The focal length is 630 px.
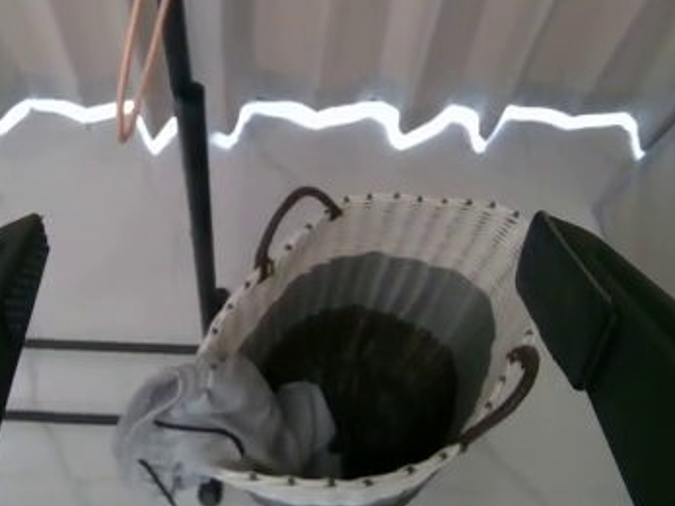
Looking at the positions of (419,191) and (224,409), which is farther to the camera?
(419,191)

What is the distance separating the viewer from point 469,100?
58.67 inches

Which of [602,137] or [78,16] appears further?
[602,137]

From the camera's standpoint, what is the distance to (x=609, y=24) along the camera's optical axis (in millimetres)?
1338

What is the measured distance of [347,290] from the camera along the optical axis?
104.5 centimetres

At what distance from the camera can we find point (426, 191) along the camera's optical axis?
1433 millimetres

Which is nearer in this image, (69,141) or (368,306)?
(368,306)

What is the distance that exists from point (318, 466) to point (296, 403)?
108 mm

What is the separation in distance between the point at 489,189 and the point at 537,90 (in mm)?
255

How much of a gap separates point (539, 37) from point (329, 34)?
0.411 m

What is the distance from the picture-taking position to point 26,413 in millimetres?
1063

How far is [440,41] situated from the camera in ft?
4.348

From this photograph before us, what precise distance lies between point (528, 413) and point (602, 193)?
1.842 ft

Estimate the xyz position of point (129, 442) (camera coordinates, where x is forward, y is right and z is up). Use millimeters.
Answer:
(653, -224, -205)

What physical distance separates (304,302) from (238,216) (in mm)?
403

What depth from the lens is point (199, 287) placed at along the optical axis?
80.3 cm

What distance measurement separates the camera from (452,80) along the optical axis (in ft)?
4.706

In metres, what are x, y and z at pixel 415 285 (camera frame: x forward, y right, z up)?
(1.022, 0.117, -0.050)

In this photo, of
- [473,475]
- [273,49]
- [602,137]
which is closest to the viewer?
[473,475]

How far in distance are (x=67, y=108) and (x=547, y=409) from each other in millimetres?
1203

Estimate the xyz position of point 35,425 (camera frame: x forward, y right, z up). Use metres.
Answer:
(1.063, -0.540, -0.311)

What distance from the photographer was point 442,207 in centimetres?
88.3

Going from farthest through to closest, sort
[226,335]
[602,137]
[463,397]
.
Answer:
[602,137] → [463,397] → [226,335]
